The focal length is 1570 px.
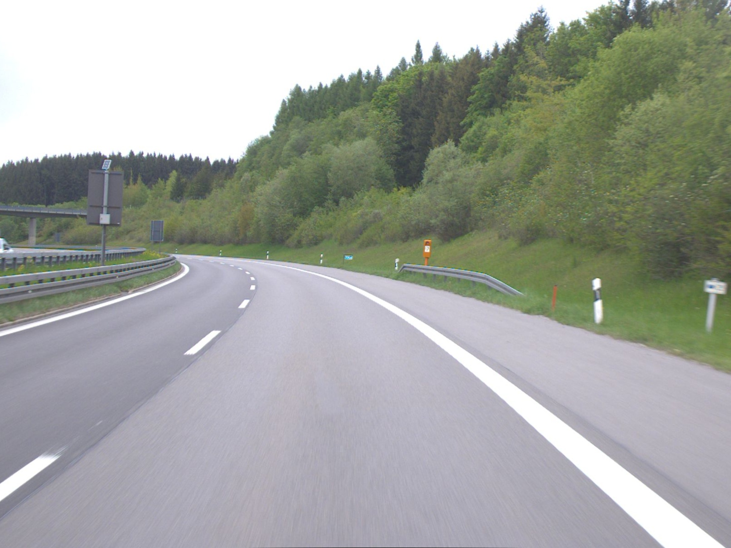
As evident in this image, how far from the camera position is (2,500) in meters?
9.59

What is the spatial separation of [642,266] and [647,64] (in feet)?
60.0

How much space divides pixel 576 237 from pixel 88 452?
6267 centimetres

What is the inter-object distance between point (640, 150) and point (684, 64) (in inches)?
442

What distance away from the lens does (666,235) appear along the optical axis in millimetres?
46996

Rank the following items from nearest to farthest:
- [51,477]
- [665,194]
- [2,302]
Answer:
[51,477]
[2,302]
[665,194]

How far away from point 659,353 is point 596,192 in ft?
166

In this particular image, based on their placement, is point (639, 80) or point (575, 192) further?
point (575, 192)

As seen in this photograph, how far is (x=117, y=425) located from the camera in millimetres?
13481

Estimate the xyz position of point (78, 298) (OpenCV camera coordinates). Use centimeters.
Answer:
(-723, 62, 3950)

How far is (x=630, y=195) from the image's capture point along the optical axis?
200 ft

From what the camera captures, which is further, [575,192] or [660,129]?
[575,192]

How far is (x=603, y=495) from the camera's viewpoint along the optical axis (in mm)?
9713

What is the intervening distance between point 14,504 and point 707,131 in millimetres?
40810

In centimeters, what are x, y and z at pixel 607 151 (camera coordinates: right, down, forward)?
(1106, -556, 7154)

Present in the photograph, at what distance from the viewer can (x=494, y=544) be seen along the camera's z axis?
8015 mm

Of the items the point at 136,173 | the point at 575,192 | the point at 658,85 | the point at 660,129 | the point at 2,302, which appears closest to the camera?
the point at 2,302

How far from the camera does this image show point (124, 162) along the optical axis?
6535 centimetres

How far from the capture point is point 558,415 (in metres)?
14.3

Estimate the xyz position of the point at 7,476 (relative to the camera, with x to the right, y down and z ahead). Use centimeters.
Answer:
(-241, 135, 1056)

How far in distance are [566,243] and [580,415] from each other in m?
65.0

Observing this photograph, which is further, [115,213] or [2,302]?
[115,213]

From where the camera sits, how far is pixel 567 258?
68.3 m
